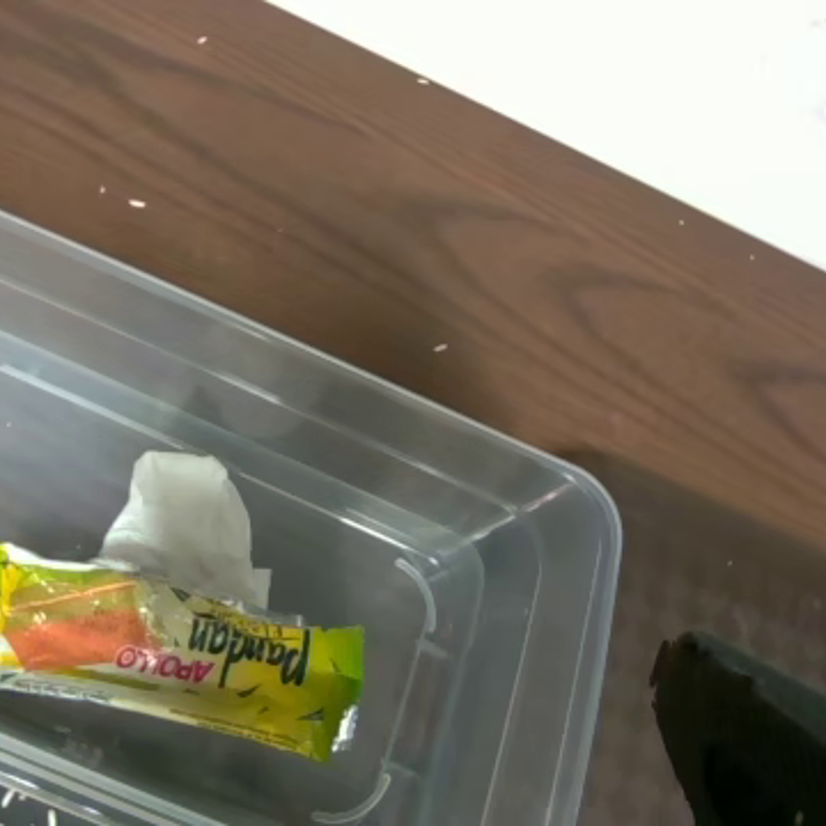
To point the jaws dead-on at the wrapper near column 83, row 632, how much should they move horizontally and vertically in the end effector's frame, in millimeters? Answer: left 77 mm and down 102 mm
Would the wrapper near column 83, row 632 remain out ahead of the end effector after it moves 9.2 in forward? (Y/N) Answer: N
